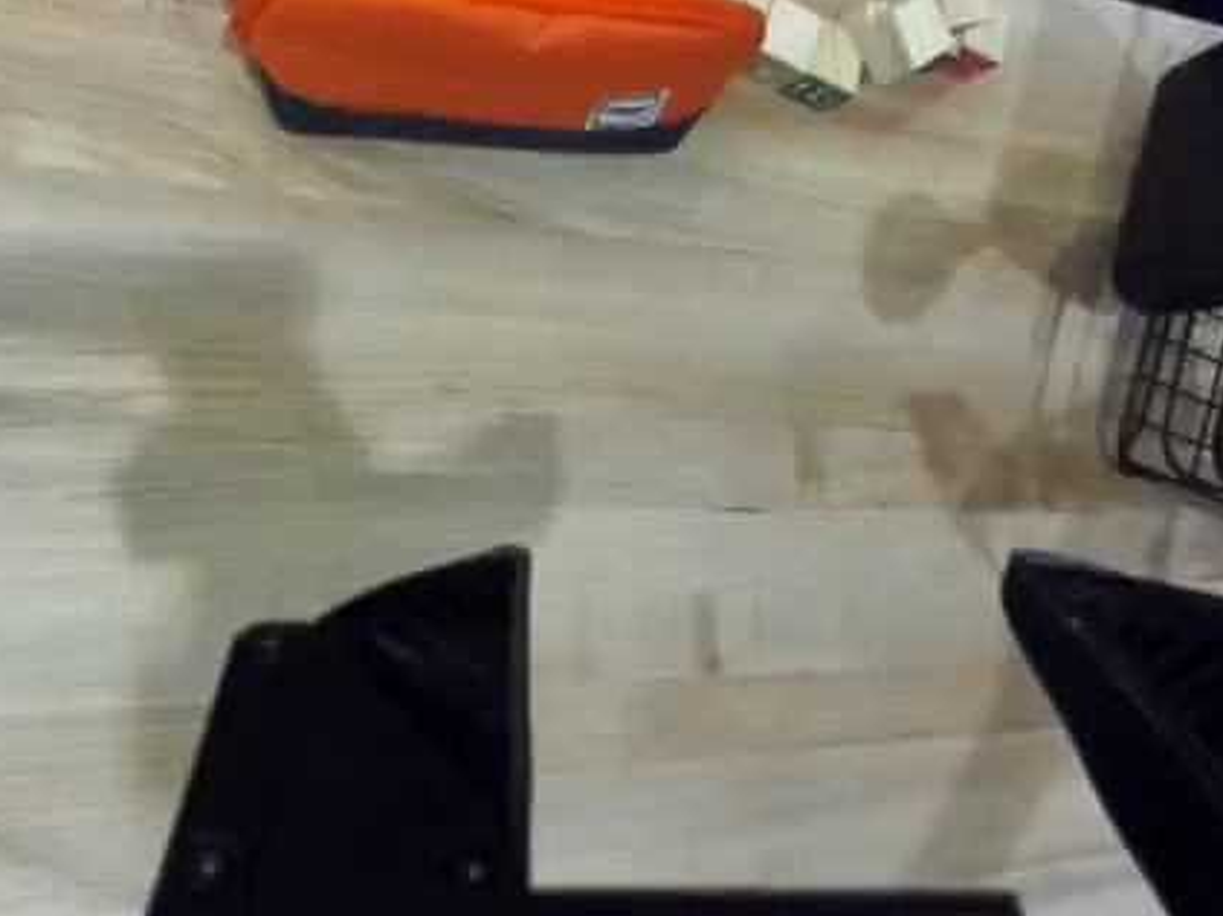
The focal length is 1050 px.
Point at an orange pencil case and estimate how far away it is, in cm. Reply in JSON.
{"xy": [511, 68], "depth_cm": 43.5}
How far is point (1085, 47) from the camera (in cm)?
64.9
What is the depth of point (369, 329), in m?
0.494
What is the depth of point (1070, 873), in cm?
68.7
